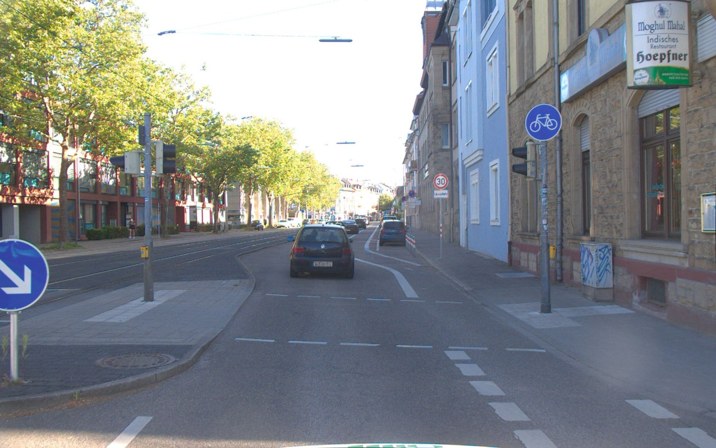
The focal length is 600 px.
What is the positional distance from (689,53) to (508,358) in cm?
460

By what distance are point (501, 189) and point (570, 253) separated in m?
7.44

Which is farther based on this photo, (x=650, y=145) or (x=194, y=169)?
(x=194, y=169)

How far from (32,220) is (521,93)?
39.2 meters

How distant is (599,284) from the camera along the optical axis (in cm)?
1105

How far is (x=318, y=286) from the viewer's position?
1408 centimetres

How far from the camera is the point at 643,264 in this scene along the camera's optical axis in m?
9.94

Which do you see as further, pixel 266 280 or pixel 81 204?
pixel 81 204

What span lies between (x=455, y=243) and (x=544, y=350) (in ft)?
89.1

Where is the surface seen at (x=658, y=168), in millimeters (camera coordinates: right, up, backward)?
(5120, 856, -10460)

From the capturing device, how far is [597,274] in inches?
441

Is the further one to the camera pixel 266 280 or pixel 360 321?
pixel 266 280

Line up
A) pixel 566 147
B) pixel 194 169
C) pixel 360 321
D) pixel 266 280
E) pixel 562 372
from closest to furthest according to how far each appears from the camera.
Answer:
1. pixel 562 372
2. pixel 360 321
3. pixel 566 147
4. pixel 266 280
5. pixel 194 169

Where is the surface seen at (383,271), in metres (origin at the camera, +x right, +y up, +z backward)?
(0.60, -1.50, -18.38)

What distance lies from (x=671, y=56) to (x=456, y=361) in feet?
15.6

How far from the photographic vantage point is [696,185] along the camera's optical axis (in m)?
8.34

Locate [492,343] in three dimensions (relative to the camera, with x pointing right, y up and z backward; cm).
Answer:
(168, -154, -787)

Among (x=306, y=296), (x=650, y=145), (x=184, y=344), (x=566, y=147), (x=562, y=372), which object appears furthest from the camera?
(x=566, y=147)

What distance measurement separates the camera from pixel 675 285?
8827 mm

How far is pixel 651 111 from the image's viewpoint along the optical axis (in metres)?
10.1

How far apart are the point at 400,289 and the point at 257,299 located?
11.8 feet

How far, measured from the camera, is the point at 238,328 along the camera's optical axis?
28.7 feet

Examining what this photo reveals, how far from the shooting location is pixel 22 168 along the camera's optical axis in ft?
134
